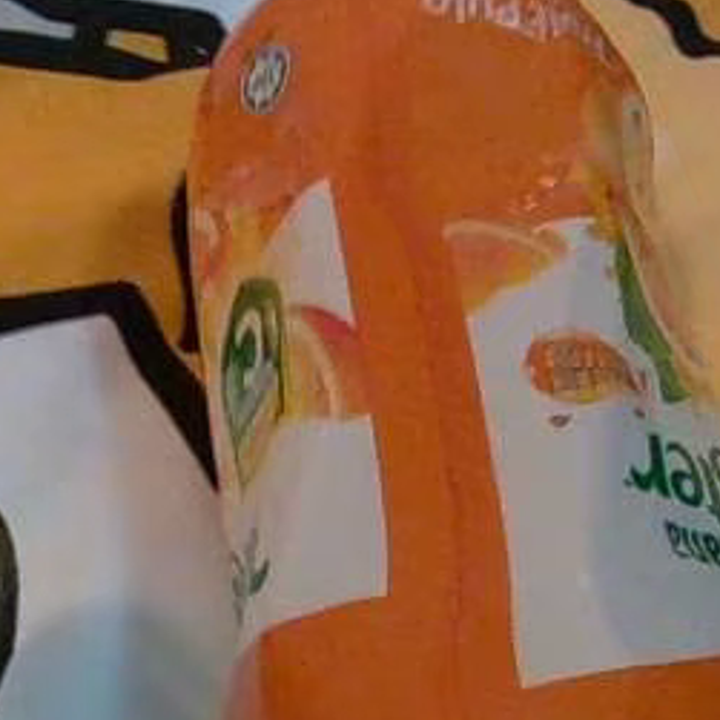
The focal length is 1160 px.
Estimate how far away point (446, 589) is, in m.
0.09
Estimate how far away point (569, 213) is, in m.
0.11
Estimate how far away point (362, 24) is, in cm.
12.4
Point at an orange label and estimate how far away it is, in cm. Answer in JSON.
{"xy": [494, 586], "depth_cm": 8.8}
